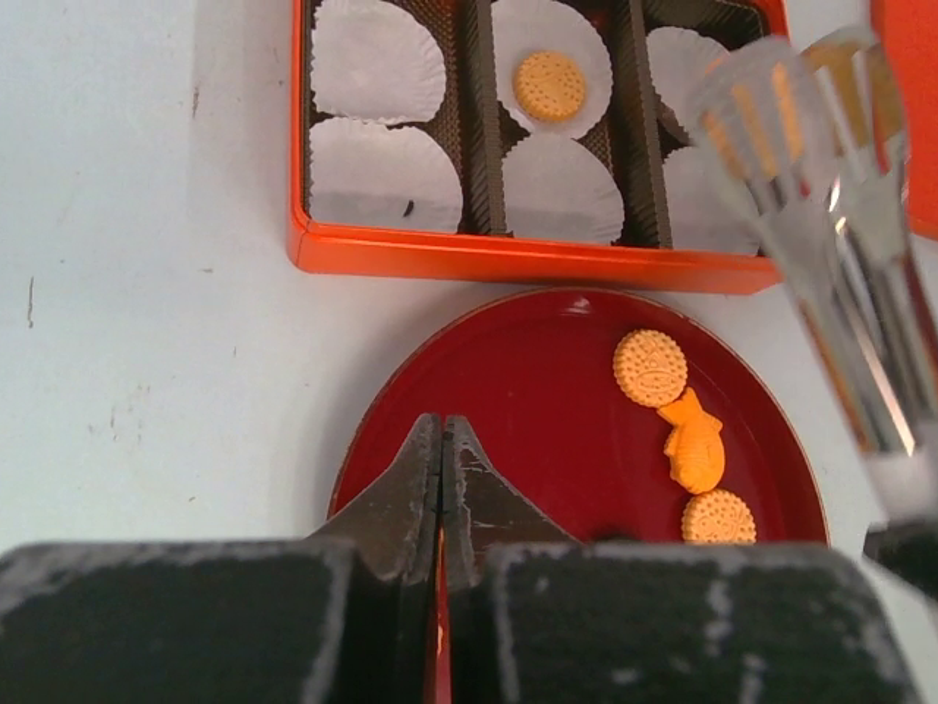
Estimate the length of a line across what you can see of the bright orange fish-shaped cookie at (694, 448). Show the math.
Real size ≈ 6.4 cm
Opposite edges: (685, 389), (701, 493)
Size in pixels = sqrt((701 - 685)^2 + (493 - 389)^2) = 105 px
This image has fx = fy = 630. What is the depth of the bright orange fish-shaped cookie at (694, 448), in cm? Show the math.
Distance from the camera = focal length * real size / size in pixels = 630 * 6.4 / 105 = 38.4 cm
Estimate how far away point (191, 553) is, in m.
0.034
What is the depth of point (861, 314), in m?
0.225
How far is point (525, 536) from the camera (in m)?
0.080
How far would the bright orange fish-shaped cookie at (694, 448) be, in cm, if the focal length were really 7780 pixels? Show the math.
Distance from the camera = focal length * real size / size in pixels = 7780 * 6.4 / 105 = 474.2 cm
